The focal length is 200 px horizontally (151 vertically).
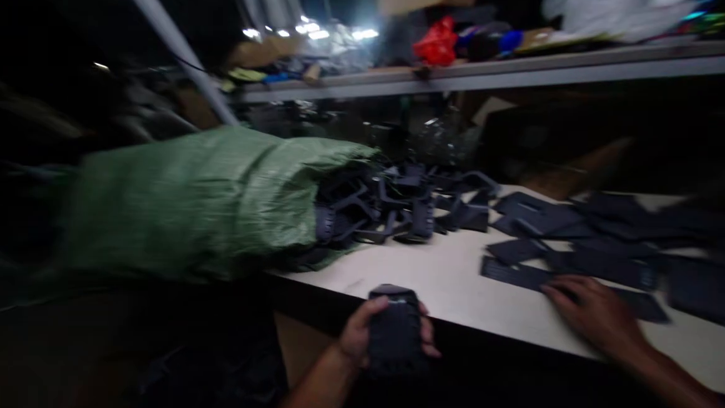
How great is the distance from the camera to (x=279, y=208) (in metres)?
0.403

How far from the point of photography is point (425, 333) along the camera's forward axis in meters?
0.249

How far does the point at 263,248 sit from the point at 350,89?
1.706ft

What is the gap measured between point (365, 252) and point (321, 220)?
0.553 ft

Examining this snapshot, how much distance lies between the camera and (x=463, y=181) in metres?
0.683

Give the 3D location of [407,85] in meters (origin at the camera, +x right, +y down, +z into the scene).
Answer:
(0.095, -0.332, 0.438)

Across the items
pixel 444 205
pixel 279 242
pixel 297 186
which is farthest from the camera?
pixel 444 205

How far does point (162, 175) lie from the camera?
50.1cm

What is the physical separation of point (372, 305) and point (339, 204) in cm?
32.1

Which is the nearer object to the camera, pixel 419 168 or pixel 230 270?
pixel 230 270

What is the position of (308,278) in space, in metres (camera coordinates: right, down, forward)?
(-0.133, 0.245, 0.479)

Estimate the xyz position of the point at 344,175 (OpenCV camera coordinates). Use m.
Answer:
(-0.053, -0.106, 0.569)

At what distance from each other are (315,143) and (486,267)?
1.902ft

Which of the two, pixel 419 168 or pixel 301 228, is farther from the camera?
pixel 419 168

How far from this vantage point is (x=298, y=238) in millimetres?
403

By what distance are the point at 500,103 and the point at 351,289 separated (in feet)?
5.329

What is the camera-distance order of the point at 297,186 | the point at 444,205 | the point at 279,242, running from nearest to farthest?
the point at 279,242 < the point at 297,186 < the point at 444,205

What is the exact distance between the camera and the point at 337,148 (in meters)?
0.461

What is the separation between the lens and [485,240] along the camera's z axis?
512 mm

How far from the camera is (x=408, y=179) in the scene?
597mm

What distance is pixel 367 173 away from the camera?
600 millimetres

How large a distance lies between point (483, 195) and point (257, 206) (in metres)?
0.617
